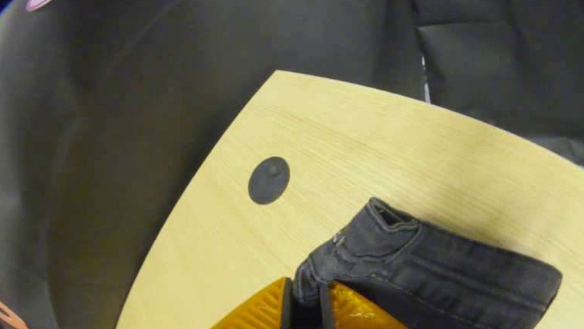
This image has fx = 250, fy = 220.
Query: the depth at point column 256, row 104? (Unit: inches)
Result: Around 14.2in
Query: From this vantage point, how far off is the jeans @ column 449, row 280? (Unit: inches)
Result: Around 4.0in
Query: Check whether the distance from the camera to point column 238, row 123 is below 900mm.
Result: Yes
